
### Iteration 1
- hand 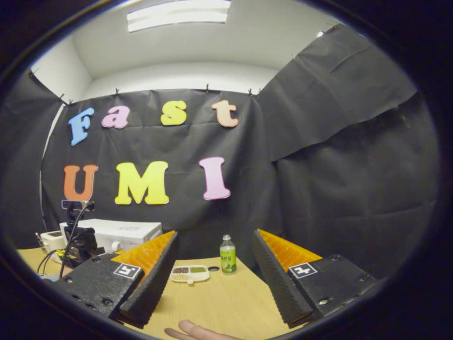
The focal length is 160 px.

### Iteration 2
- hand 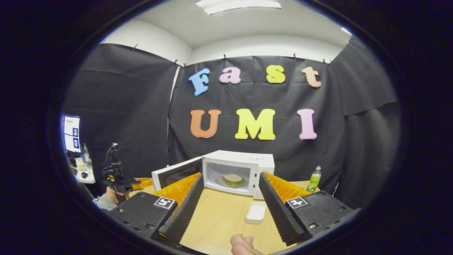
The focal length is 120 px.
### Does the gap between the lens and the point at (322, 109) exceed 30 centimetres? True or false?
True

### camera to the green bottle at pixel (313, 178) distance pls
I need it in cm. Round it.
46

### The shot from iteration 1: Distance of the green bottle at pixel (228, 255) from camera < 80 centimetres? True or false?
True

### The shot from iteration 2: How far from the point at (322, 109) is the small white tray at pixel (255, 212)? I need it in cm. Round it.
106

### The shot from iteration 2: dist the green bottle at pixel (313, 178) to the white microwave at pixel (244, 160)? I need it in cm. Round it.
45

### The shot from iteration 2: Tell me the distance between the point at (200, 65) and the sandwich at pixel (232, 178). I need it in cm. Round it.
138

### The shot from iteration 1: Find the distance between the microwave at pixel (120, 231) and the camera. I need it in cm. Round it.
40

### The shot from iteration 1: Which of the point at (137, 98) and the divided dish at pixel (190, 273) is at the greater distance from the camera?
point at (137, 98)

